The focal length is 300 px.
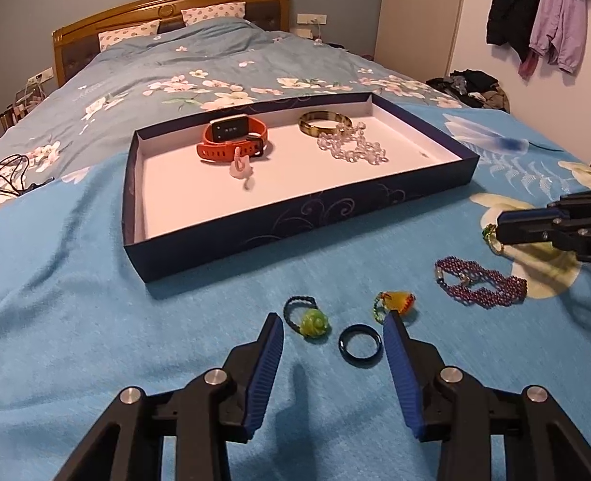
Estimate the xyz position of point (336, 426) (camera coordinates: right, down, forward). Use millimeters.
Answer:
(16, 82, 112)

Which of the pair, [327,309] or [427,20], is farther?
[427,20]

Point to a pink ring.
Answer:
(239,169)

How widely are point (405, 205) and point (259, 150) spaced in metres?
0.141

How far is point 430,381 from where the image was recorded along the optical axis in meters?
0.072

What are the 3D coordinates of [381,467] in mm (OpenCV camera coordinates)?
(33, 97, 96)

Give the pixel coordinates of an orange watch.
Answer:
(232, 138)

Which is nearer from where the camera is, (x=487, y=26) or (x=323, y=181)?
(x=323, y=181)

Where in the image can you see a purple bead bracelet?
(482, 283)

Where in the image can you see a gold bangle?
(324, 123)

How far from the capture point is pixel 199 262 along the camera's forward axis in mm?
177

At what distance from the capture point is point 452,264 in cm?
18.0

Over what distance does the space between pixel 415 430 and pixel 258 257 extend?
0.140 meters

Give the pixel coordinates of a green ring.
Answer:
(311, 323)

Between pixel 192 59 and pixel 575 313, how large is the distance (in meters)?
1.445

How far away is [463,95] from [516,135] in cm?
129.0

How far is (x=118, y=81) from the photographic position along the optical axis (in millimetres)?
739

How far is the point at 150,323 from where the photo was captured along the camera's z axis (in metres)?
0.148

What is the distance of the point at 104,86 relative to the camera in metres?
0.746

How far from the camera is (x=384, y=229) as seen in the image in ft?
0.671

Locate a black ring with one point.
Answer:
[361,343]

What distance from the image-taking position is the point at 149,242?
0.495 feet

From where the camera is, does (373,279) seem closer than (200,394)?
No
